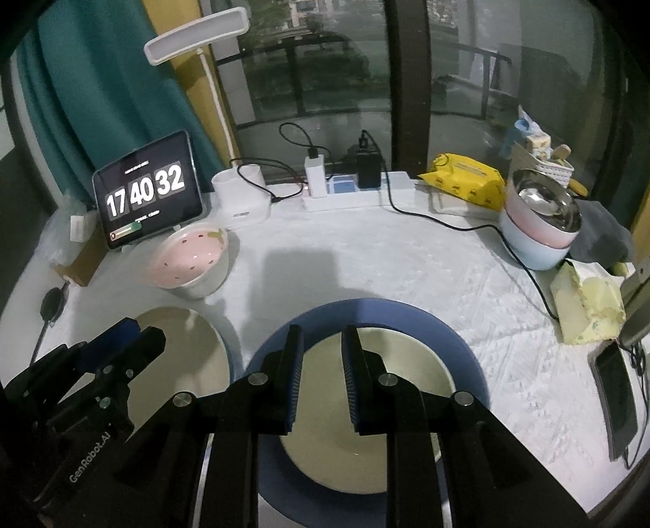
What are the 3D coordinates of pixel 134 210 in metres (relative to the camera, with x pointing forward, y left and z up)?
(0.382, 0.366, 0.109)

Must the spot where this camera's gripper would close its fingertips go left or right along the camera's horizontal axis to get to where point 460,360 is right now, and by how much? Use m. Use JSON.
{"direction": "right", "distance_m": 0.092}

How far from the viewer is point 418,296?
27.1 centimetres

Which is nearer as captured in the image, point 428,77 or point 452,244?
point 452,244

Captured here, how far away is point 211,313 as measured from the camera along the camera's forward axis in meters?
0.289

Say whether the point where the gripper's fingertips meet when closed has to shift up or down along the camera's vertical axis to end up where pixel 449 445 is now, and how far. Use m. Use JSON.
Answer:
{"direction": "down", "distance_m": 0.017}

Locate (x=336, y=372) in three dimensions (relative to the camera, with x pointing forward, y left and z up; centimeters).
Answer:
(17.0, -1.1, -7.7)

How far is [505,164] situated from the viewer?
1.195 feet

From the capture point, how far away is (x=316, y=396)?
0.521 feet

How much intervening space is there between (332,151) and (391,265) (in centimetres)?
37.0

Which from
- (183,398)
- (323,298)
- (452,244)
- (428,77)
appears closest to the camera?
(183,398)

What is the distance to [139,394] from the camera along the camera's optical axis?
0.209 m

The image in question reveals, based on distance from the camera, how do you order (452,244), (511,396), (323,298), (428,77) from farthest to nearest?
(428,77), (452,244), (323,298), (511,396)

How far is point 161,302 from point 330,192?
312mm

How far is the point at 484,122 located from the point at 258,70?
52.1 centimetres

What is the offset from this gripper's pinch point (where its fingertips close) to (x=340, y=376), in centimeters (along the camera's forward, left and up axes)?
(4.0, -1.3, -4.4)

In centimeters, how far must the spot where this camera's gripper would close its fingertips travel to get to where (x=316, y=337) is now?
5.7

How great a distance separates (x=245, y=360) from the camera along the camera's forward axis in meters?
0.243

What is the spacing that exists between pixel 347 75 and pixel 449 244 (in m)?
0.397

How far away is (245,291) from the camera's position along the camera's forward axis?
30.8cm

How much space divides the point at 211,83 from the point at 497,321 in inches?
19.60

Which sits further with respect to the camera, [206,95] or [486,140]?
[486,140]

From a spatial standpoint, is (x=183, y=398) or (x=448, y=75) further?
(x=448, y=75)

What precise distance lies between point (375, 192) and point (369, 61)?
0.304m

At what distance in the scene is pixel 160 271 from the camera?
0.960ft

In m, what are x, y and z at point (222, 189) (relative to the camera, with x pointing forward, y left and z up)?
(0.390, 0.169, 0.130)

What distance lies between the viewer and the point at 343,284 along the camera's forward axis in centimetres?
29.8
